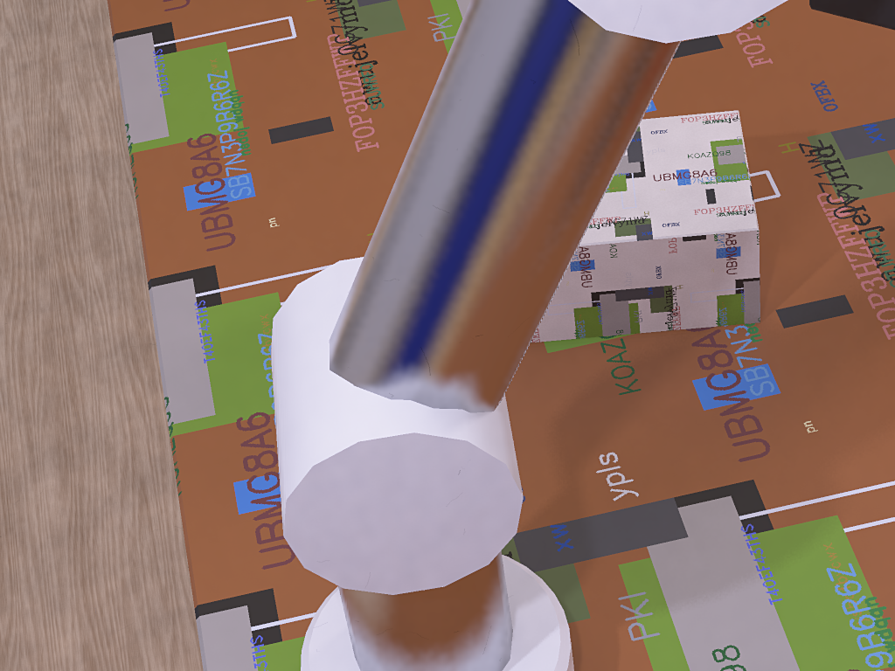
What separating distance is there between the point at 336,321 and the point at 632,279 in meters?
0.295

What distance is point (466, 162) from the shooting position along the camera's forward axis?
70.4cm

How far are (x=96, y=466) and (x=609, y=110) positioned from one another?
1744 millimetres

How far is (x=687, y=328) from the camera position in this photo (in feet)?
3.538

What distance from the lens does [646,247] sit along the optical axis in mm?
1040

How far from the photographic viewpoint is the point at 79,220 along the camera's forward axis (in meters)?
2.659

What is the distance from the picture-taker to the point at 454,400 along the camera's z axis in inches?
30.17

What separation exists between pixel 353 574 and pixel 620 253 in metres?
0.296

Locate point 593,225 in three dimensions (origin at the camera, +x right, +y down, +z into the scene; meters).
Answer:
(0.071, -0.053, 1.047)

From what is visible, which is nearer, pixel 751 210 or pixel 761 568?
pixel 761 568

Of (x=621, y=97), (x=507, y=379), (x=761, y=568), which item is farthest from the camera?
(x=761, y=568)

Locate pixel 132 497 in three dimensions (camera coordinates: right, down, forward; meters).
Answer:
(-0.338, 0.174, 2.320)

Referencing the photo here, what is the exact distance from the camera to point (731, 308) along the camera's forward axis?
1.069 m

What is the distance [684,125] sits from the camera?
1.093m

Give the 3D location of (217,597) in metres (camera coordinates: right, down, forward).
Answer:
(-0.106, 0.120, 0.991)

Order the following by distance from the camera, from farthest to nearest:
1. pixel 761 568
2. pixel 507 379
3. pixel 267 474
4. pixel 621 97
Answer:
pixel 267 474, pixel 761 568, pixel 507 379, pixel 621 97

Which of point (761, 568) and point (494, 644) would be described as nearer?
point (494, 644)

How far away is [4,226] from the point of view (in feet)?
8.749

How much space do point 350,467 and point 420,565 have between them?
0.202 feet

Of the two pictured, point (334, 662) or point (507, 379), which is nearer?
point (507, 379)

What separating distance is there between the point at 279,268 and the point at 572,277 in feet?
0.579

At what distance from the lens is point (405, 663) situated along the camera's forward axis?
34.26 inches

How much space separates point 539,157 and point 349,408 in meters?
0.129
